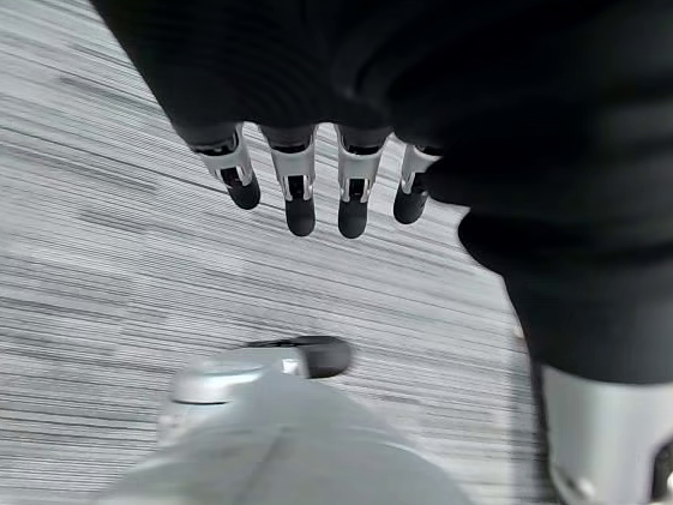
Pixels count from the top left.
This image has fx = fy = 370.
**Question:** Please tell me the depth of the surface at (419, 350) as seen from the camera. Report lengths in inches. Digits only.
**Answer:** 27.0

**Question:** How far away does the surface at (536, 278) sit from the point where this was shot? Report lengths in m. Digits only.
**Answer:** 0.060

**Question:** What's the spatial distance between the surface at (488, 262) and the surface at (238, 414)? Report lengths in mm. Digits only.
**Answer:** 219

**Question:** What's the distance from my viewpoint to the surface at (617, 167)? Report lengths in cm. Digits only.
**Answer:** 4.7

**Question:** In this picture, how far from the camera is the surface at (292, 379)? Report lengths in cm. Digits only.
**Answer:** 28.7

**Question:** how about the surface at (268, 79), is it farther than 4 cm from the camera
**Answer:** Yep

